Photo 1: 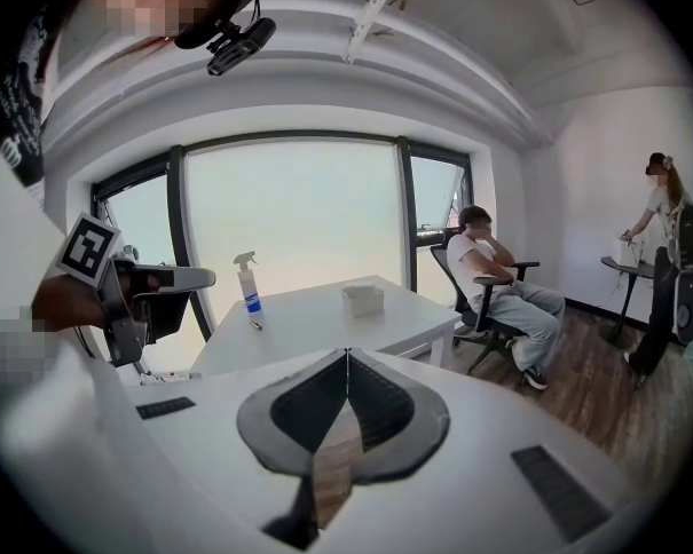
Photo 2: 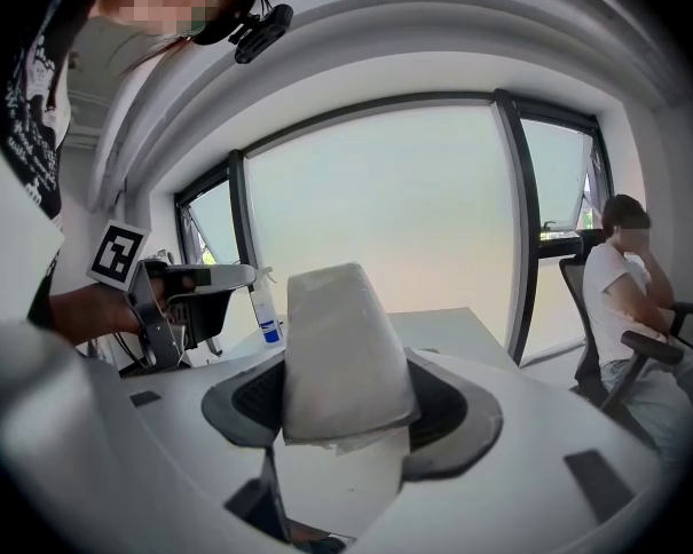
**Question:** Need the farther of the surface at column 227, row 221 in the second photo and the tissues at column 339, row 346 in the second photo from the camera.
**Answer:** The surface at column 227, row 221 in the second photo is further.

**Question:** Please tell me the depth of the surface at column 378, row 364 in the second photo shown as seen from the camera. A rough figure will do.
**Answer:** 7 cm.

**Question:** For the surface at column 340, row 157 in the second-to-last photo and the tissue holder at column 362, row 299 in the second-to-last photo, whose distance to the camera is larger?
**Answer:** The surface at column 340, row 157 in the second-to-last photo is the farther one.

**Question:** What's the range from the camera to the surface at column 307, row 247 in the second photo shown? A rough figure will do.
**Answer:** I'd say 101 cm.

